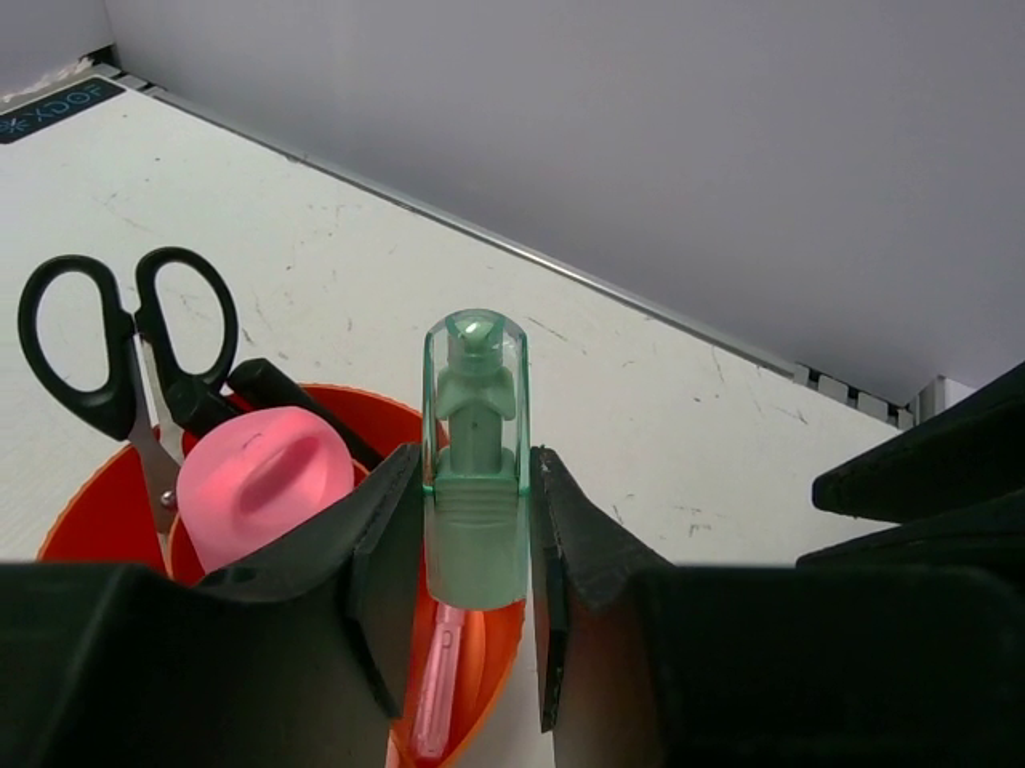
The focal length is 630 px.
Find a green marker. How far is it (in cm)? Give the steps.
Pixel: (474, 351)
Edge pixels: (423, 460), (527, 460)
Size in pixels = 527 - 423 = 104 px
Real size ≈ 2.2 cm
Depth = focal length × real size / size in pixels = 630 × 2.2 / 104 = 13.3 cm
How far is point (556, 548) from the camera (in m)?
0.086
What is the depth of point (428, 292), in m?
0.421
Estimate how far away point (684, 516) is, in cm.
34.5
